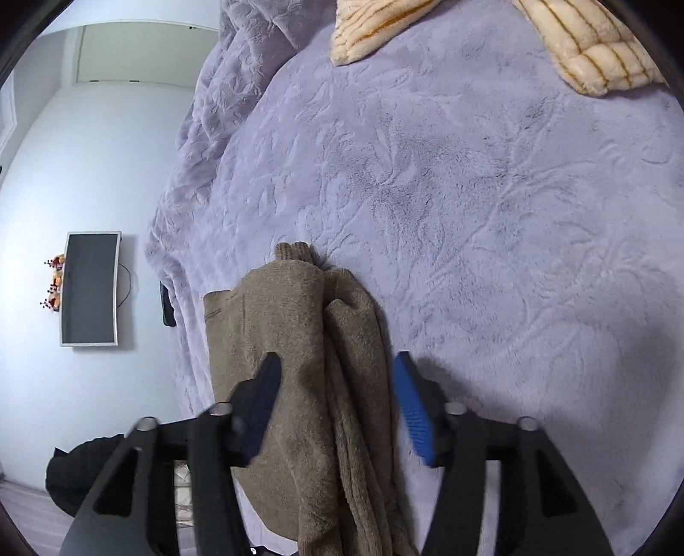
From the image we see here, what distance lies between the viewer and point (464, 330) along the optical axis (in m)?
0.112

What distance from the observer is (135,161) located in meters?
1.327

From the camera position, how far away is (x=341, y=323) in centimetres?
14.4

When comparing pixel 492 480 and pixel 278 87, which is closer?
pixel 492 480

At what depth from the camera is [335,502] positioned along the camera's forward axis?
4.77 inches

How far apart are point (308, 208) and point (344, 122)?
77mm

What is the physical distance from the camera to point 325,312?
154mm

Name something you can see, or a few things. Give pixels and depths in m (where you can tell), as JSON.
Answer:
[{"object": "sweater", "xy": [308, 364], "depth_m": 0.145}, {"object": "television", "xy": [89, 291]}]

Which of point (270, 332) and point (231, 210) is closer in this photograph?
point (270, 332)

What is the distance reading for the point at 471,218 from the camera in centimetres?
10.9

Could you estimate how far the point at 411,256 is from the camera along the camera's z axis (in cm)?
13.4

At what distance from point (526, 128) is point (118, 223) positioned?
6.323 feet

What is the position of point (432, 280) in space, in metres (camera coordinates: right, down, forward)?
(0.048, -0.005, 0.125)

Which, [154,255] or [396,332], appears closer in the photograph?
[396,332]

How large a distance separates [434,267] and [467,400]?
68mm

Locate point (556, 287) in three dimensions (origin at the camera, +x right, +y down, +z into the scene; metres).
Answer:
(0.090, -0.001, 0.079)

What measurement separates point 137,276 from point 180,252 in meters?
1.129

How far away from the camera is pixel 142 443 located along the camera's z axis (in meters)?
0.056
